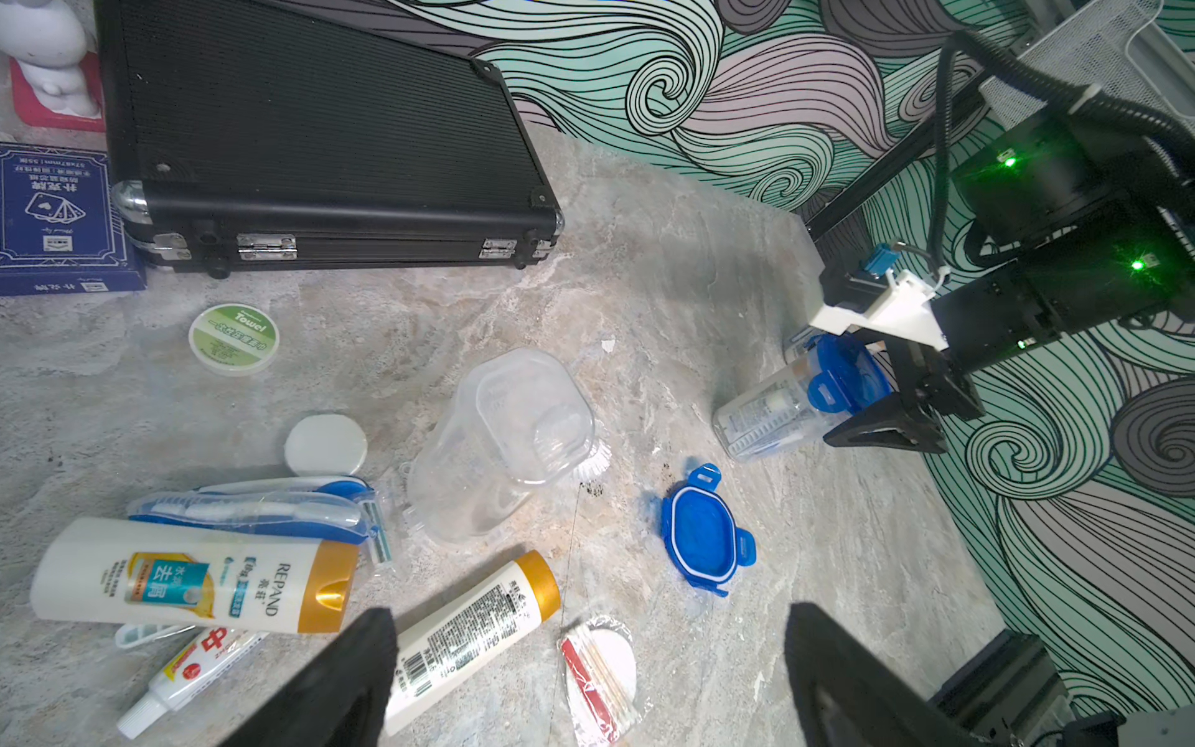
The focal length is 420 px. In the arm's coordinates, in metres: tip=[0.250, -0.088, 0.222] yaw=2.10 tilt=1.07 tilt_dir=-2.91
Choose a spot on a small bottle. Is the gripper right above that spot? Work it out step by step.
Small bottle: at (472, 621)
Where the gripper would land: (432, 634)
Offset right in the picture ≈ 0.022 m
Offset up in the picture ≈ 0.007 m
Picture right, in the arm's axes = (cos(yaw), sin(yaw)) = (cos(2.10), sin(2.10)) = (-0.505, 0.863)
Picture up, in the arm's axes = (-sin(yaw), cos(yaw)) = (-0.863, -0.505)
Move = offset right × picture right + offset up × picture up = 0.022 × (-0.505, 0.863) + 0.007 × (-0.863, -0.505) = (-0.017, 0.015) m
Target = tip + move = (0.250, -0.088) + (-0.017, 0.015) = (0.233, -0.073) m
Length of the move = √((-0.017)² + 0.015²) = 0.023 m
Lined up (within 0.02 m)? 0.023 ≥ 0.02, so no
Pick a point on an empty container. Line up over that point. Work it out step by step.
Empty container: at (503, 439)
Where the gripper would land: (432, 634)
Offset right in the picture ≈ 0.000 m
Offset up in the picture ≈ 0.073 m
Picture right, in the arm's axes = (cos(yaw), sin(yaw)) = (cos(2.10), sin(2.10)) = (-0.505, 0.863)
Picture up, in the arm's axes = (-sin(yaw), cos(yaw)) = (-0.863, -0.505)
Move = offset right × picture right + offset up × picture up = 0.000 × (-0.505, 0.863) + 0.073 × (-0.863, -0.505) = (-0.063, -0.037) m
Target = tip + move = (0.250, -0.088) + (-0.063, -0.037) = (0.187, -0.125) m
Length of the move = √((-0.063)² + (-0.037)²) = 0.073 m
Already lined up (within 0.02 m)? 0.073 ≥ 0.02, so no
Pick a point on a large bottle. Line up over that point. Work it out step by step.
Large bottle: at (195, 581)
Where the gripper would land: (432, 634)
Offset right in the picture ≈ -0.115 m
Offset up in the picture ≈ 0.020 m
Picture right, in the arm's axes = (cos(yaw), sin(yaw)) = (cos(2.10), sin(2.10)) = (-0.505, 0.863)
Picture up, in the arm's axes = (-sin(yaw), cos(yaw)) = (-0.863, -0.505)
Move = offset right × picture right + offset up × picture up = -0.115 × (-0.505, 0.863) + 0.020 × (-0.863, -0.505) = (0.041, -0.109) m
Target = tip + move = (0.250, -0.088) + (0.041, -0.109) = (0.291, -0.197) m
Length of the move = √(0.041² + (-0.109)²) = 0.116 m
Already lined up (within 0.02 m)? 0.116 ≥ 0.02, so no
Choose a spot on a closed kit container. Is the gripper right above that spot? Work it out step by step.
Closed kit container: at (768, 411)
Where the gripper would land: (432, 634)
Offset right in the picture ≈ 0.274 m
Offset up in the picture ≈ 0.175 m
Picture right, in the arm's axes = (cos(yaw), sin(yaw)) = (cos(2.10), sin(2.10)) = (-0.505, 0.863)
Picture up, in the arm's axes = (-sin(yaw), cos(yaw)) = (-0.863, -0.505)
Move = offset right × picture right + offset up × picture up = 0.274 × (-0.505, 0.863) + 0.175 × (-0.863, -0.505) = (-0.289, 0.148) m
Target = tip + move = (0.250, -0.088) + (-0.289, 0.148) = (-0.039, 0.060) m
Length of the move = √((-0.289)² + 0.148²) = 0.325 m
Lined up (within 0.02 m)? 0.325 ≥ 0.02, so no
